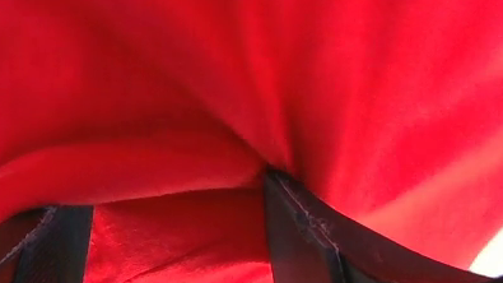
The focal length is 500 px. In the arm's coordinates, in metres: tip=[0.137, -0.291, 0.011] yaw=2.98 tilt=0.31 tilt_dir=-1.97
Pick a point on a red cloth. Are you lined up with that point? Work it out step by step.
Red cloth: at (187, 0)
Spot straight below the gripper: (182, 182)
Gap right in the image ~ 0.001 m
Gap up in the image ~ 0.055 m
Image right, in the arm's axes = (cos(yaw), sin(yaw)) = (cos(2.98), sin(2.98)) = (-0.987, 0.161)
Image up, in the arm's axes = (-sin(yaw), cos(yaw)) = (-0.161, -0.987)
Move = gap right * image right + gap up * image up = 0.001 * (-0.987, 0.161) + 0.055 * (-0.161, -0.987) = (-0.010, -0.054) m
New position = tip + move = (0.137, -0.291) + (-0.010, -0.054) = (0.127, -0.345) m
Distance to move = sqrt((-0.010)**2 + (-0.054)**2) = 0.055 m
Lined up (within 0.02 m)? 0.055 >= 0.02, so no
